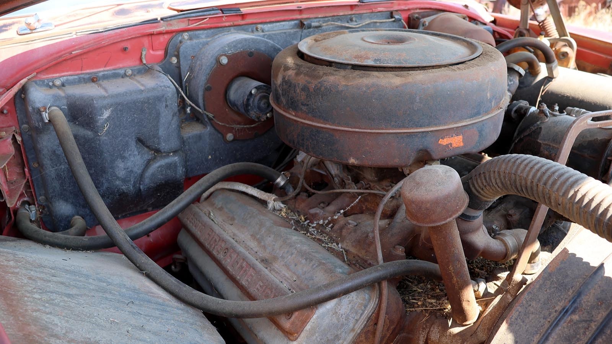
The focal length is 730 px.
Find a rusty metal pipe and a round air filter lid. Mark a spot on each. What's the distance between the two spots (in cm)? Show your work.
Rusty metal pipe: pixel (439, 217), depth ≈ 92.5 cm
Round air filter lid: pixel (389, 47), depth ≈ 114.4 cm
Gap in the image plane ≈ 25.7 cm
Depth gap = 114.4 - 92.5 = 21.9 cm
Straight-line distance = √(gap in the image plane² + depth gap²) = √(25.7² + 21.9²) = 33.8 cm
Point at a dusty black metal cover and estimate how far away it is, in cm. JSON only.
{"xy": [388, 104], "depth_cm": 105.8}
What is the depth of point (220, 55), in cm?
133.3
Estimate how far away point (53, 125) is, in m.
1.173
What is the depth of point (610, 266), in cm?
100.2
